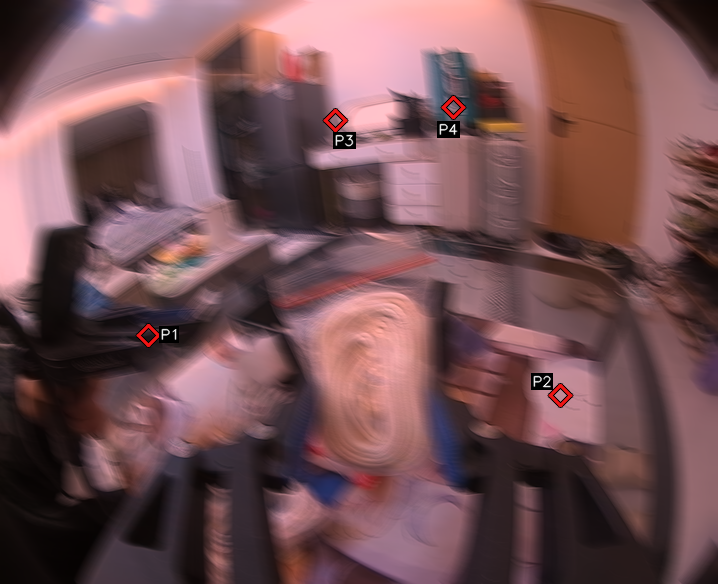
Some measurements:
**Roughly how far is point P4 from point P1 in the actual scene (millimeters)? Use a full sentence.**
A string stretched from point P4 to point P1 would measure 1965 millimeters.

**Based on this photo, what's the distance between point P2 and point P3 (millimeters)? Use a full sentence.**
From point P2 to point P3 it is 2705 millimeters.

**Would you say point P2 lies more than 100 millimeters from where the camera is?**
Yes

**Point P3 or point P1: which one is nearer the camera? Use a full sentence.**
Weighing point P3 against point P1 for camera distance, the nearer is point P1.

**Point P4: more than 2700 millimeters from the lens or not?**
No

